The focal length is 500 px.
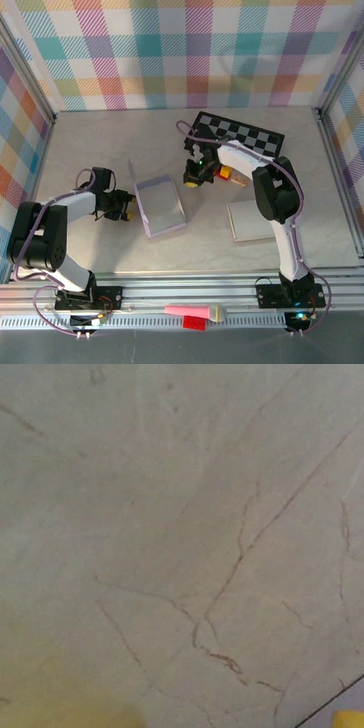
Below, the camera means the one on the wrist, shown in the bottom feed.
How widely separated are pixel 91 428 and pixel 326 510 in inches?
1.29

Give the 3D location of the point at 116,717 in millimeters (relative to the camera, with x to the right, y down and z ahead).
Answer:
(-10, 26, 76)

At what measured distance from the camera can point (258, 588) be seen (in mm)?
68

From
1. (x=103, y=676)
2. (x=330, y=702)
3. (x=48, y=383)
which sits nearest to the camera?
(x=48, y=383)

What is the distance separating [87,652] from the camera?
0.208 feet

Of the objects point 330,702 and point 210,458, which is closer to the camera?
point 210,458

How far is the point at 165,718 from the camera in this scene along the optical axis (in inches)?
3.25

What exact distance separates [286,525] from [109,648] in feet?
0.090

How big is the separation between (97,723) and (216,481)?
4.4cm

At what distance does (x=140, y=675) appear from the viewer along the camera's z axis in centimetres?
7.1

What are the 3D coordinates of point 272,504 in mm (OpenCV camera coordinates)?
(11, -5, 58)

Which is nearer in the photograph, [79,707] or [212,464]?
[212,464]

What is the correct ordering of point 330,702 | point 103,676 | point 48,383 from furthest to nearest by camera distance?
point 330,702
point 103,676
point 48,383

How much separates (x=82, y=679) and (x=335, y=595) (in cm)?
4.0

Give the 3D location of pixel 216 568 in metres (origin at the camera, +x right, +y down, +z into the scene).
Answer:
(0.004, 0.003, 0.062)

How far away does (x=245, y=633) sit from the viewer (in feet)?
0.244

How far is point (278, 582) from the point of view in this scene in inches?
2.72

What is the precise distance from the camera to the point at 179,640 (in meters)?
0.069

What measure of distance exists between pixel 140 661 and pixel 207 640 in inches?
0.40

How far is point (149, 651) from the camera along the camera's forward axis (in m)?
0.068

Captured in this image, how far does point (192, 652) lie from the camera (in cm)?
7.2

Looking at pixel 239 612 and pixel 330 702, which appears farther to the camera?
pixel 330 702
